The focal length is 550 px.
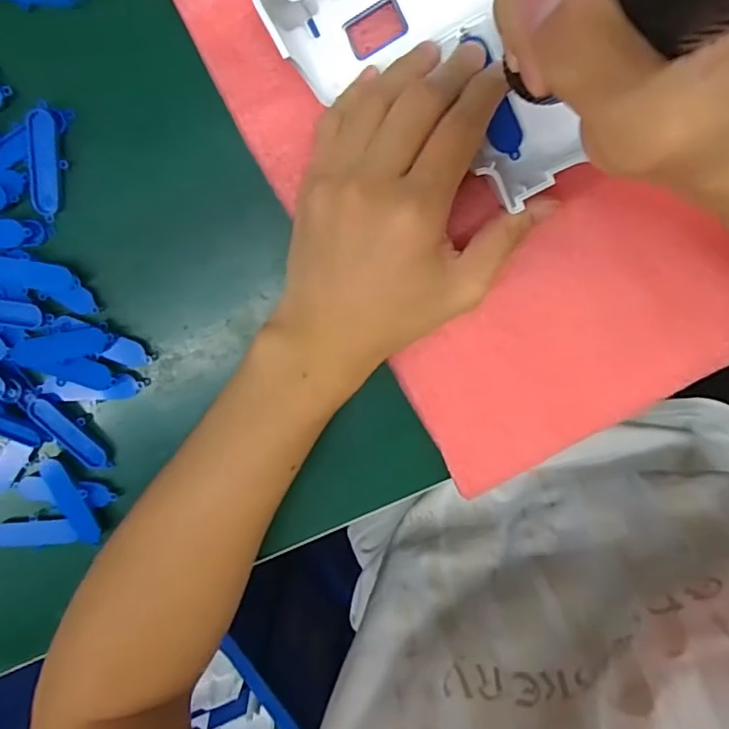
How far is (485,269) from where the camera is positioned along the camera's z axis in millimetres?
239

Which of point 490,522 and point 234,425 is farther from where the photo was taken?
point 490,522

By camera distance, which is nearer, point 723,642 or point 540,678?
point 723,642

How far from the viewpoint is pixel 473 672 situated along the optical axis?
0.29 metres

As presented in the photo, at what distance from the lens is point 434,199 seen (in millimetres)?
203

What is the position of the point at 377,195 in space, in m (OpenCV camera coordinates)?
(0.005, -0.065, 0.203)

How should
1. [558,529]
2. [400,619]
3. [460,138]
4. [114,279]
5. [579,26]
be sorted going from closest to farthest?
[579,26], [460,138], [114,279], [400,619], [558,529]

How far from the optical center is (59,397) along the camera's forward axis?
0.30 m

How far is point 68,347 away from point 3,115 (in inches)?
4.84

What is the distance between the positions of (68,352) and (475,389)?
0.22m

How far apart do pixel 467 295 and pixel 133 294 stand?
177mm

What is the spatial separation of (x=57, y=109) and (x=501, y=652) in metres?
0.36

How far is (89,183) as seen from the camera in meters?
0.28

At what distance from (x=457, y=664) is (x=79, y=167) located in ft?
1.05

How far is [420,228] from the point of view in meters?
0.20

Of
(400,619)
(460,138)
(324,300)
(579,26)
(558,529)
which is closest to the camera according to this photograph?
(579,26)

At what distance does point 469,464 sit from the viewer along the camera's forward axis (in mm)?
290

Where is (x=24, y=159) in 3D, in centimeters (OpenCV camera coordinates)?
(-17.7, -10.7, 27.0)

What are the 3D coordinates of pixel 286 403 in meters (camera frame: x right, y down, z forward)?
(-0.035, 0.017, 0.243)

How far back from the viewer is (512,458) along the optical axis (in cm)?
28.9

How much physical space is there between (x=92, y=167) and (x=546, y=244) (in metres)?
0.24

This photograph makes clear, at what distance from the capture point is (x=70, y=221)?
278 millimetres
